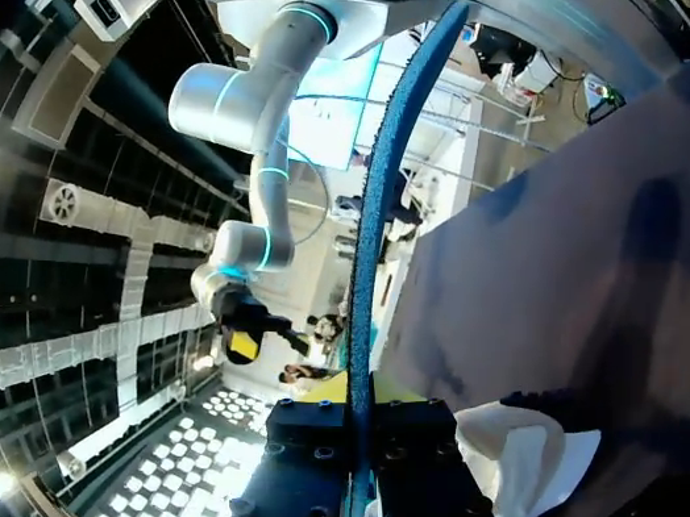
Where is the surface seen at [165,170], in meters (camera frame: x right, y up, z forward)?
(-3.402, 1.672, 4.272)

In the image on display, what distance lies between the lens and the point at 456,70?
2.219 meters

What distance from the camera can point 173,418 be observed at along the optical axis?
5.443 metres

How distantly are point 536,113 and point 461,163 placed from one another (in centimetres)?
113.9

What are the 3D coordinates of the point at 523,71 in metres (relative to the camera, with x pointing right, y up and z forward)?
(1.198, 1.314, 1.299)

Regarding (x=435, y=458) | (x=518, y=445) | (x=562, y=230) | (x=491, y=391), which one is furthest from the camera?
(x=491, y=391)

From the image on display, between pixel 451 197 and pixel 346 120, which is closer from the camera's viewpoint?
pixel 346 120

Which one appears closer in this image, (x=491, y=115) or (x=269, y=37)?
(x=269, y=37)

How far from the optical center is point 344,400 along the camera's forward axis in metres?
0.086

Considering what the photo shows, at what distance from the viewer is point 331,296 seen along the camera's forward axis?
638.2 centimetres

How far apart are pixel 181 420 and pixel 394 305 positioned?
7376 millimetres

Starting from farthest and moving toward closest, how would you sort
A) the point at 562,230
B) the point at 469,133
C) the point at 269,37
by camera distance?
the point at 469,133 → the point at 269,37 → the point at 562,230

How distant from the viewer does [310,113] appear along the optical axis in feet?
5.707

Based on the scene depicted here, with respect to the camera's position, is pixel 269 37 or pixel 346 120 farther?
pixel 346 120

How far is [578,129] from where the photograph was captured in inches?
39.01

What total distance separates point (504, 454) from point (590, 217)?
0.232 metres

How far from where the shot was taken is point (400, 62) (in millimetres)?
2435

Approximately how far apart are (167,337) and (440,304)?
6.841 meters

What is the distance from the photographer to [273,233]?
1.955 feet

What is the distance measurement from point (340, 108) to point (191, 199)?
486.6 cm

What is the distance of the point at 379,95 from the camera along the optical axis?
9.522 feet

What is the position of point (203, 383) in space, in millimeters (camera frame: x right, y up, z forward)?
(-4139, -3546, 6712)

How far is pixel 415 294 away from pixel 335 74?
1.574 m
